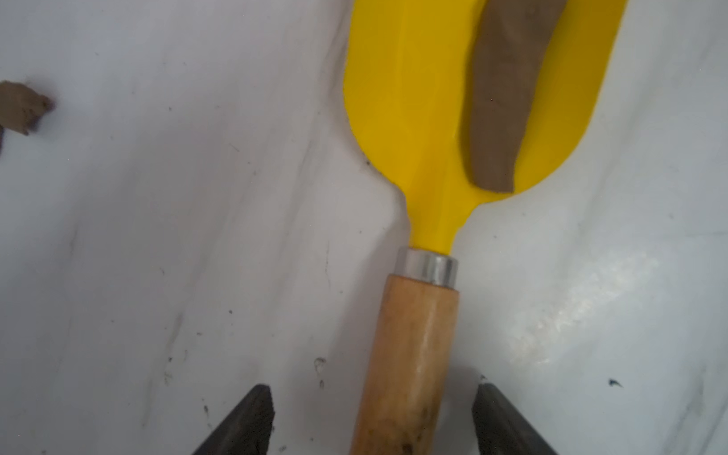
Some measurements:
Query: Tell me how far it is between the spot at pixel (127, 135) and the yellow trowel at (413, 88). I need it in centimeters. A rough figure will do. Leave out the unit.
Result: 11
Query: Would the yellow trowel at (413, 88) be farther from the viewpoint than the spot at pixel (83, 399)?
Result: no
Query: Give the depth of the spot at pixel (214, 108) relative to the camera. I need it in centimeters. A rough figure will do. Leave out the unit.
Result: 11
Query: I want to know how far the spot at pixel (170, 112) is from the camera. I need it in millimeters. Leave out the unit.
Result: 112
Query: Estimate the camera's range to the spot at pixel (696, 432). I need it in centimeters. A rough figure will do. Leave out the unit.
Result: 9
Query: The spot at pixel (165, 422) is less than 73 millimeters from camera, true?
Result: no
